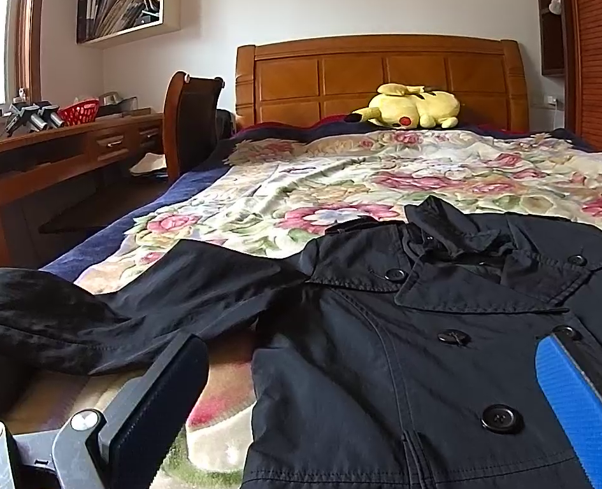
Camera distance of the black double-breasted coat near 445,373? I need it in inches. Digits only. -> 9.7
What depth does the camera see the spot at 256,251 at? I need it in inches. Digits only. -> 20.8
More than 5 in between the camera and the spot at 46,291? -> Yes
